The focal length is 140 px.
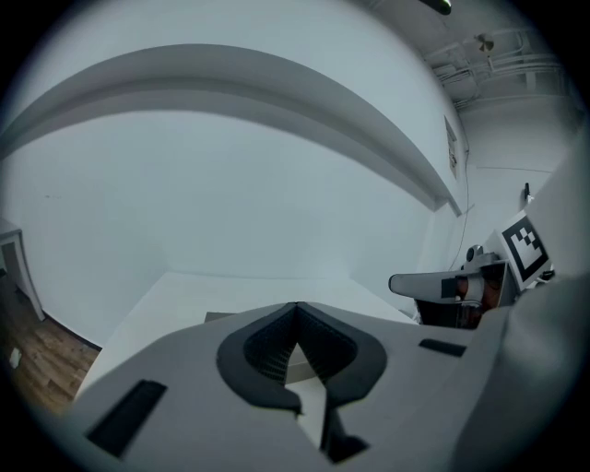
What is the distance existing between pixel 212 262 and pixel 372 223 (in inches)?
29.10

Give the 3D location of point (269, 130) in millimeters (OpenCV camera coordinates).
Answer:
(-90, -373, 422)

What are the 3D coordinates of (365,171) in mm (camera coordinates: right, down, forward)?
(336, -308, 588)

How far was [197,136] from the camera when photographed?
0.348 m

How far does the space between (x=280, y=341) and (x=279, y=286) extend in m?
0.422

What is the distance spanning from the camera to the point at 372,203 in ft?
2.088

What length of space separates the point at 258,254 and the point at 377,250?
0.632 metres

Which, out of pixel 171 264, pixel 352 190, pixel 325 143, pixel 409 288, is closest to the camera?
pixel 409 288

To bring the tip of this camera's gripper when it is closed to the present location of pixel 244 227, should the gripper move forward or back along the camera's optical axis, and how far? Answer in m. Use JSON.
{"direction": "forward", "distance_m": 0.351}

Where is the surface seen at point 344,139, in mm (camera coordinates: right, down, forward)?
(216, -421, 523)

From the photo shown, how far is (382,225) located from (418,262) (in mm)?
712

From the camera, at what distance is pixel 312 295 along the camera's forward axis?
0.465 m

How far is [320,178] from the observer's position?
518 millimetres

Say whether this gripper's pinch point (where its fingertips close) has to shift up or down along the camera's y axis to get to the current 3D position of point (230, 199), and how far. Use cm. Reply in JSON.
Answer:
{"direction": "up", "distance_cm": 17.2}

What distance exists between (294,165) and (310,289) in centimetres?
46.3

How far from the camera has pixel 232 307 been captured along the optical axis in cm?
32.7

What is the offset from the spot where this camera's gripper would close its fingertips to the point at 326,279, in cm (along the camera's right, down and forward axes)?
(13.6, 14.9, 49.8)

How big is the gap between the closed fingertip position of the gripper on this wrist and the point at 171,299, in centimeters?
39.2

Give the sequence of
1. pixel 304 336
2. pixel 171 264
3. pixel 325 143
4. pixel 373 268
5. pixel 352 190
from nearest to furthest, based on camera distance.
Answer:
pixel 304 336, pixel 171 264, pixel 325 143, pixel 352 190, pixel 373 268

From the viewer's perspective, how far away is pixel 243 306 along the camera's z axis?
0.342 meters

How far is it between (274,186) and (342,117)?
0.447m

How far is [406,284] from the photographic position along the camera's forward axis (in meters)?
0.125

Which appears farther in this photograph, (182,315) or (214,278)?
(214,278)

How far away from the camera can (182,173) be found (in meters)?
0.358

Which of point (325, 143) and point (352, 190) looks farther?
point (352, 190)

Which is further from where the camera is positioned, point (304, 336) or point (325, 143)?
point (325, 143)

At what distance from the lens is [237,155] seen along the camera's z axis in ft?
1.333
